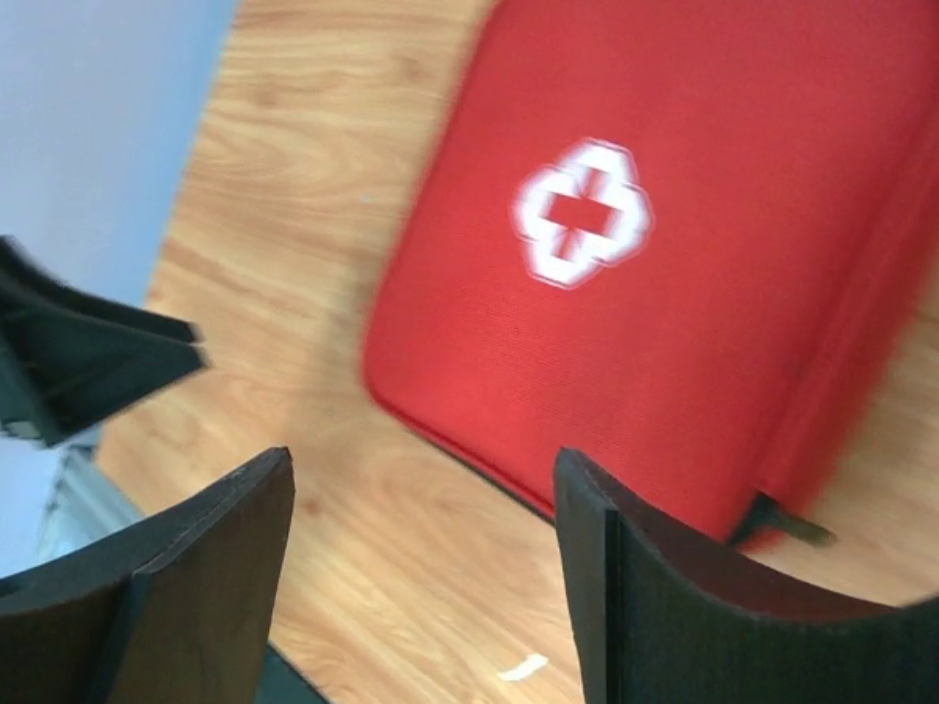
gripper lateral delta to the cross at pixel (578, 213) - right: 6.3 cm
